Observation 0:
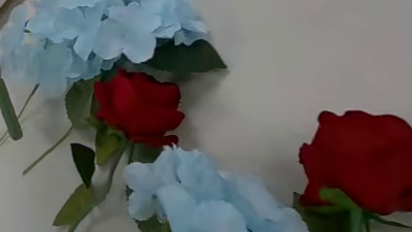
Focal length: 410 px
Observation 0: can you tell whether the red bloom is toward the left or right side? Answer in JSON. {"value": "left"}
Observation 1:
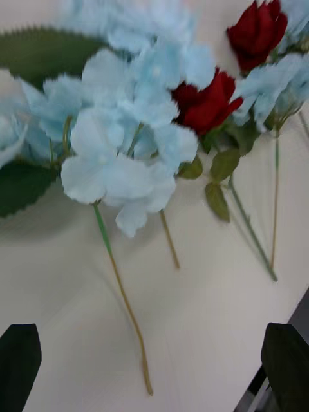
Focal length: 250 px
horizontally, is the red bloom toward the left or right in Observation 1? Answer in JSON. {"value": "right"}
